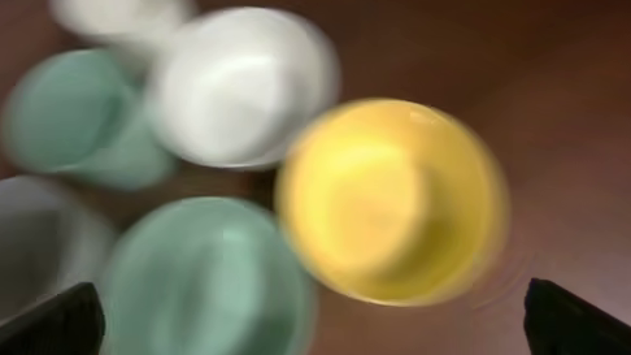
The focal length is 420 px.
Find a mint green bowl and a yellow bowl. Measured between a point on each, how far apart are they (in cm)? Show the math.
Mint green bowl: pixel (209, 302), depth ≈ 27.6 cm
Yellow bowl: pixel (391, 198), depth ≈ 28.6 cm
Offset across the image ≈ 13.8 cm
Depth offset = 28.6 - 27.6 = 1.0 cm
Total distance = sqrt(offset across the image^2 + depth offset^2) = sqrt(13.8^2 + 1.0^2) = 13.8 cm
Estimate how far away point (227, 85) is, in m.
0.331
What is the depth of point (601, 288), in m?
0.251
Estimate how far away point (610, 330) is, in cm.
7.0
